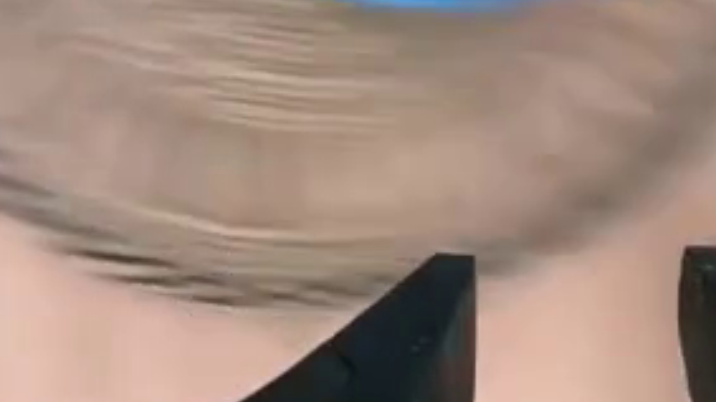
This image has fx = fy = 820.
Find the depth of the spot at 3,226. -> 32.1cm
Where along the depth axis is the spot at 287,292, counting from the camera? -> 30.9cm
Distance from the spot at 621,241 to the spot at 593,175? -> 2.7cm
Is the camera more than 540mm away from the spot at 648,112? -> no
